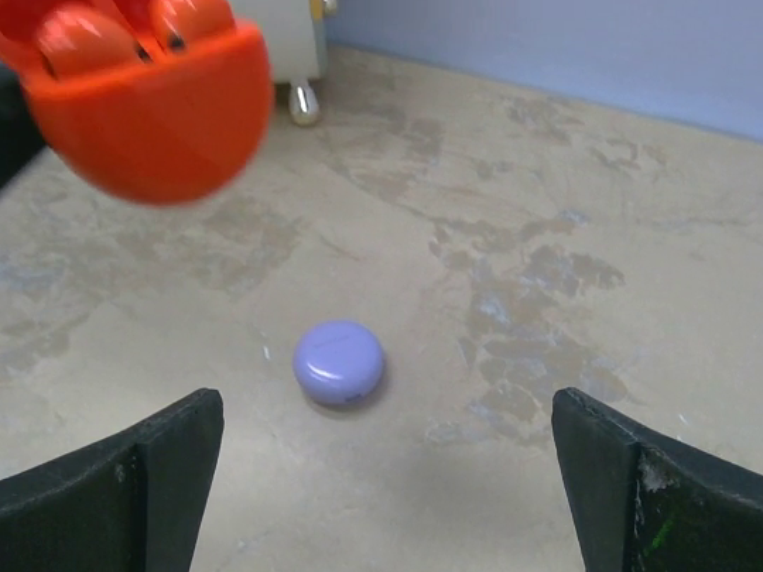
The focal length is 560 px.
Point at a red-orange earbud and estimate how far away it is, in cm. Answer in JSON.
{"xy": [78, 41], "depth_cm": 9.8}
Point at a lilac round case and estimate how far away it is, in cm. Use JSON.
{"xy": [339, 356], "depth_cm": 30.0}
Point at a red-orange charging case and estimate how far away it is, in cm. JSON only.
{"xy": [163, 130], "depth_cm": 10.8}
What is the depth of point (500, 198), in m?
0.398
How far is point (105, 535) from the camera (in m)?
0.089
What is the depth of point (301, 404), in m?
0.306
